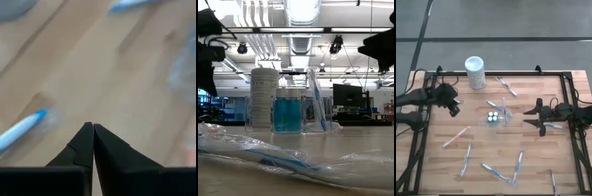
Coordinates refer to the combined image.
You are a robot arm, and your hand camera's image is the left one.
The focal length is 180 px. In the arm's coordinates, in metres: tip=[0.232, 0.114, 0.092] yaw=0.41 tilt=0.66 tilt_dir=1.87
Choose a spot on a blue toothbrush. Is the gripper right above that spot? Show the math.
Blue toothbrush: pixel (10, 138)
Spot straight below the gripper: (79, 140)
Error right in the picture ≈ -0.073 m
Error up in the picture ≈ 0.001 m
Picture right, in the arm's axes = (cos(yaw), sin(yaw)) = (cos(0.41), sin(0.41)) = (0.917, 0.399)
Picture up, in the arm's axes = (-sin(yaw), cos(yaw)) = (-0.399, 0.917)
Move = error right × picture right + error up × picture up = -0.073 × (0.917, 0.399) + 0.001 × (-0.399, 0.917) = (-0.067, -0.028) m
New position = tip + move = (0.232, 0.114) + (-0.067, -0.028) = (0.165, 0.086) m
Length of the move = √((-0.067)² + (-0.028)²) = 0.073 m
Lined up (within 0.02 m)? 0.073 ≥ 0.02, so no
